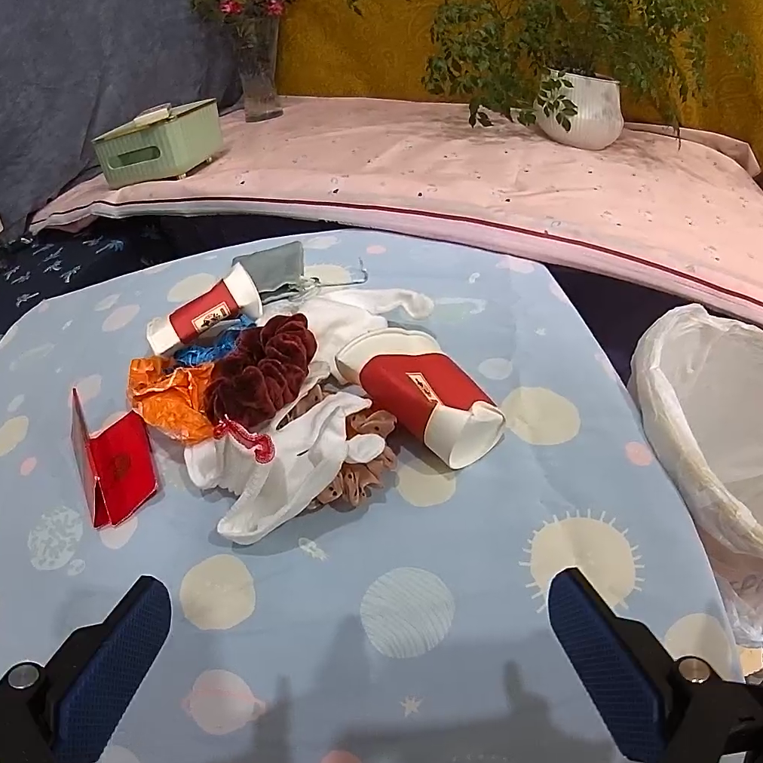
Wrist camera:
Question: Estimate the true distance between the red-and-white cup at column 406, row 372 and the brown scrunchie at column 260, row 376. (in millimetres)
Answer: 84 mm

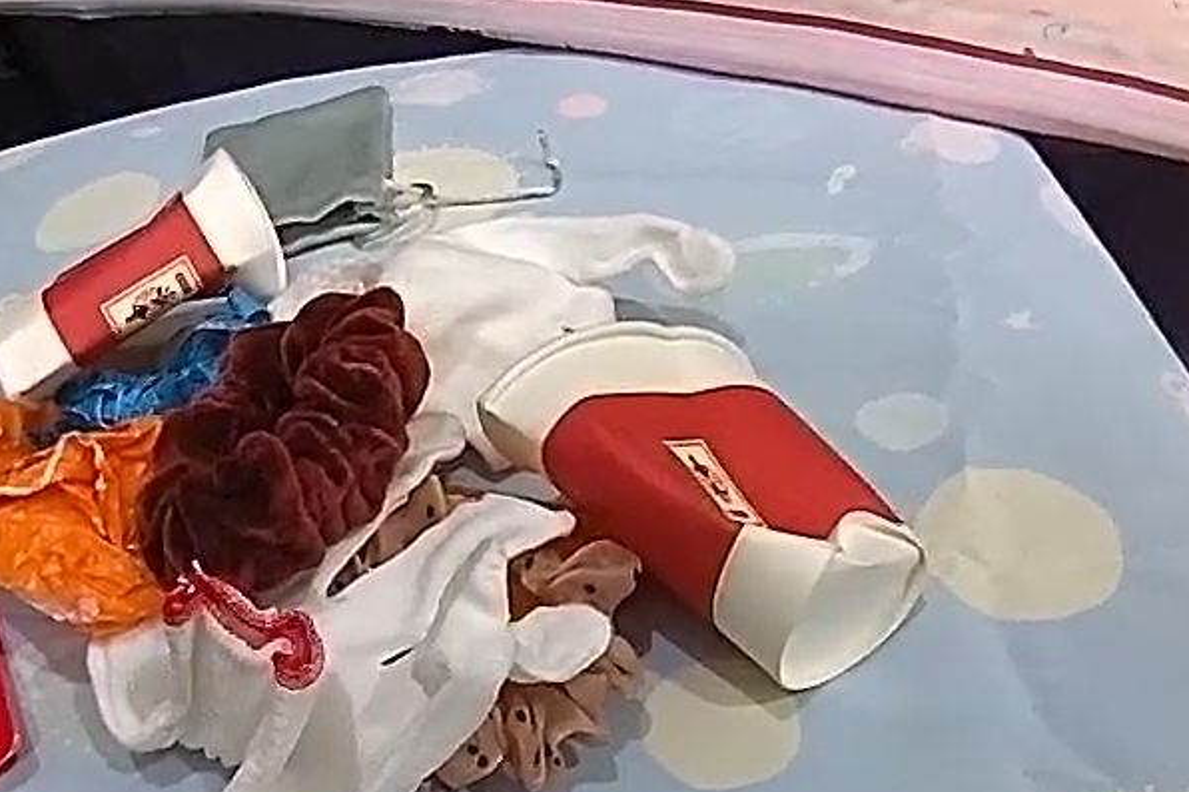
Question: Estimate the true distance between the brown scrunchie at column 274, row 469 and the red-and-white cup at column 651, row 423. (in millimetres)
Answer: 85 mm

